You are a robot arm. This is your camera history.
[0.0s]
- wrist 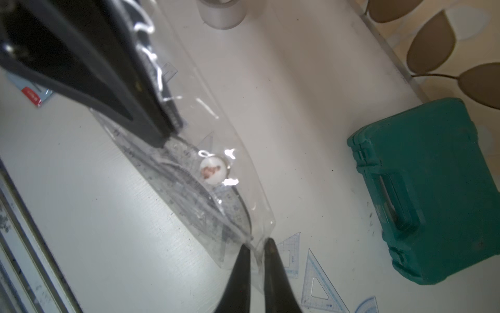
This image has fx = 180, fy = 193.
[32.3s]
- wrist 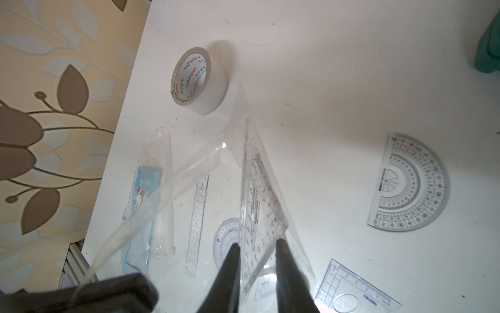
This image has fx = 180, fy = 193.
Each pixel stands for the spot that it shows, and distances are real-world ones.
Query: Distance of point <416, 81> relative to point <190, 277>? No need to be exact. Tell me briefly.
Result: That's roughly 41 cm.
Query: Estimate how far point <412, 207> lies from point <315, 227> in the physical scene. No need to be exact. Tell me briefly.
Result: Close to 10 cm.
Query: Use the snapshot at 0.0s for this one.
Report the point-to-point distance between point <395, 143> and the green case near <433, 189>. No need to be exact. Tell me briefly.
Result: Straight line: 9 cm.
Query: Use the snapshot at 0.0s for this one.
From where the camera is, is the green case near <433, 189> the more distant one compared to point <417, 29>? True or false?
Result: False.
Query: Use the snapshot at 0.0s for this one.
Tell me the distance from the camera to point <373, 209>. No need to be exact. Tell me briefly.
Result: I'd say 32 cm.
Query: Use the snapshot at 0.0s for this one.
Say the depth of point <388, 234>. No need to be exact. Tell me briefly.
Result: Its depth is about 29 cm.
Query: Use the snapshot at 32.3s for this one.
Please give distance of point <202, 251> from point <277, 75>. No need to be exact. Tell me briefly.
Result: Close to 29 cm.
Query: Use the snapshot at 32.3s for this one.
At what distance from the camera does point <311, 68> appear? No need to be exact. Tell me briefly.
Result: Its depth is about 25 cm.
